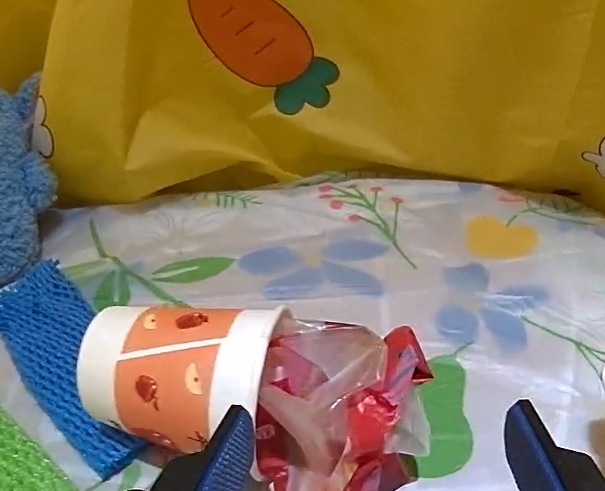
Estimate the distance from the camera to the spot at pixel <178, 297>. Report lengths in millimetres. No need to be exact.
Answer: 292
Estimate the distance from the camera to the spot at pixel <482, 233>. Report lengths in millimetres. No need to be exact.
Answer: 367
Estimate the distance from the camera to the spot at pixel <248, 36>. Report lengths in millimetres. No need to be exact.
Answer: 391
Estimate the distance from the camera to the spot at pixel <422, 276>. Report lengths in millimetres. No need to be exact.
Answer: 322
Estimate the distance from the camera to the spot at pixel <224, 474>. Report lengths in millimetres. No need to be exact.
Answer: 91
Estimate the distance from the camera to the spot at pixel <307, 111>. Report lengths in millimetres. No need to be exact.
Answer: 430
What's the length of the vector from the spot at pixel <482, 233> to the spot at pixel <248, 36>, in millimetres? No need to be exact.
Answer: 273
